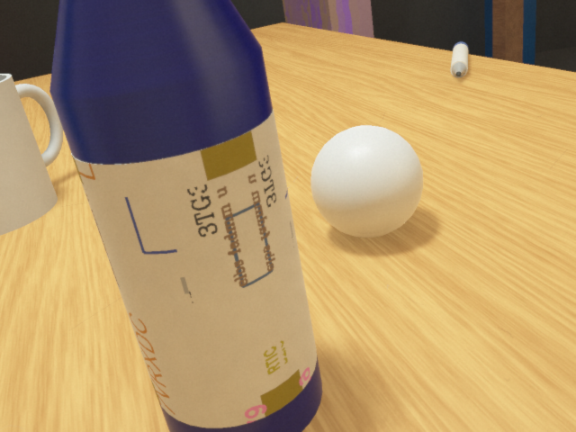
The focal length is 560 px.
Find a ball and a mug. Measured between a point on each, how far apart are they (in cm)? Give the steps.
Ball: pixel (366, 181), depth ≈ 25.8 cm
Mug: pixel (23, 157), depth ≈ 38.1 cm
Offset across the image ≈ 21.7 cm
Depth offset = 38.1 - 25.8 = 12.3 cm
Straight-line distance = √(offset across the image² + depth offset²) = √(21.7² + 12.3²) = 24.9 cm
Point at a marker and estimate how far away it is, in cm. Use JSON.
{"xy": [459, 59], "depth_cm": 54.2}
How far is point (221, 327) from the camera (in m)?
0.155
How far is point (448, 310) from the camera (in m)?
0.227
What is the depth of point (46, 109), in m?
0.439
